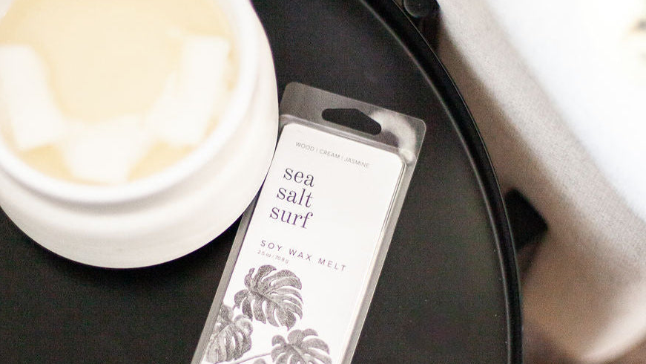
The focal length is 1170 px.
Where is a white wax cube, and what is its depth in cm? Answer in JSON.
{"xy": [25, 96], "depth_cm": 44.6}
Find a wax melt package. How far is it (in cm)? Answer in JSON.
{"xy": [304, 268], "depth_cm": 51.0}
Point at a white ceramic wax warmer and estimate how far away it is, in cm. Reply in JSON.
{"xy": [159, 195], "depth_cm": 42.4}
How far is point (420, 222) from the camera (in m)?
0.519
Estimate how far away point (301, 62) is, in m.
0.532
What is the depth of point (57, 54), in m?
0.456
